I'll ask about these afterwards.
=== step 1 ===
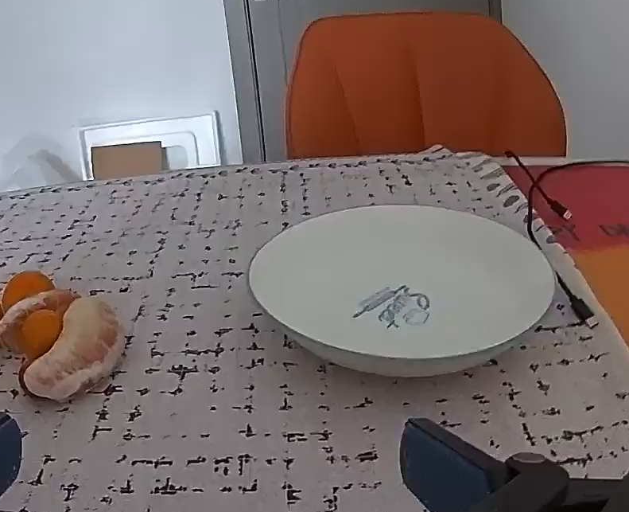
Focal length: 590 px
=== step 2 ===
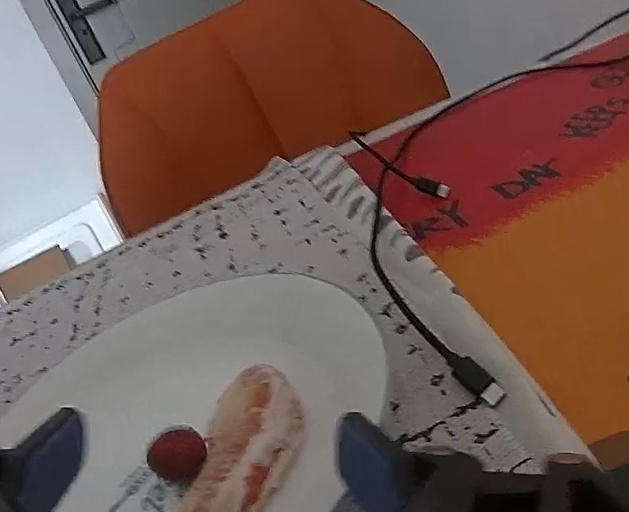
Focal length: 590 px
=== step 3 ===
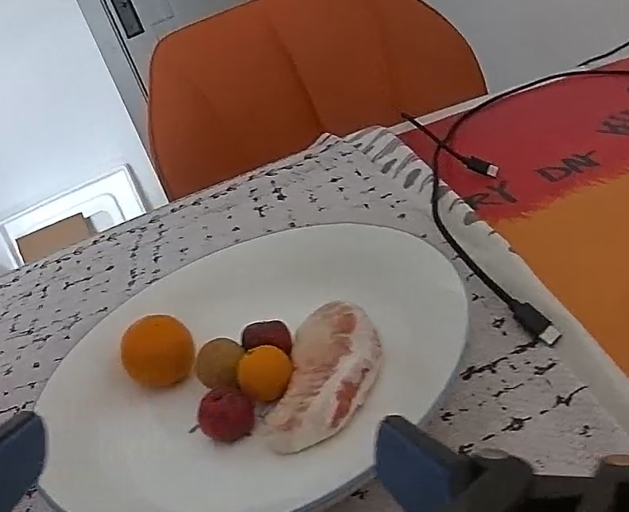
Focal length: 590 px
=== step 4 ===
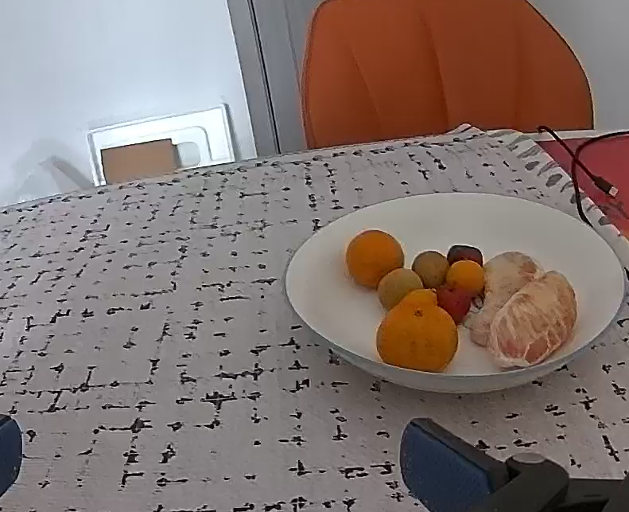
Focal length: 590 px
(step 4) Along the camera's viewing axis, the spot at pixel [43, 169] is 172.6 centimeters out.
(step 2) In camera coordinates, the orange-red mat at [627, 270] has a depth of 26.0 centimeters.
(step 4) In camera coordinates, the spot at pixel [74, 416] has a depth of 31.7 centimeters.
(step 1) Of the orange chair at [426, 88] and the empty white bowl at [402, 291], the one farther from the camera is the orange chair.
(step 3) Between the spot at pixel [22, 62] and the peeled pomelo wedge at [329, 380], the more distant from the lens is the spot at pixel [22, 62].
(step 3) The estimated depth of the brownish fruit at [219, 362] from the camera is 26.9 centimeters.
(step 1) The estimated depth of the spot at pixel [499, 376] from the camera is 34.2 centimeters.
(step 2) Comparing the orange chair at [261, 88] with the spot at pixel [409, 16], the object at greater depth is the spot at pixel [409, 16].
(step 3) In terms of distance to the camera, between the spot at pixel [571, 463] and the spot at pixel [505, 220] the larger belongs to the spot at pixel [505, 220].
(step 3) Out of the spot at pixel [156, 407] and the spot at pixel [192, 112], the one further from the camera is the spot at pixel [192, 112].
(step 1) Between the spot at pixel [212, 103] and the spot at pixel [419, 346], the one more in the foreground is the spot at pixel [419, 346].
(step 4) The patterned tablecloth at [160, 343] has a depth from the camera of 37.1 centimeters.
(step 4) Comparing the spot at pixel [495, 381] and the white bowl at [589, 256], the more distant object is the white bowl at [589, 256].
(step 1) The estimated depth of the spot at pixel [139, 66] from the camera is 178.3 centimeters.
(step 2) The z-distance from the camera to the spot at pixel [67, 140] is 161.3 centimeters.
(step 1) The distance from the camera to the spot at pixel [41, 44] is 172.2 centimeters.
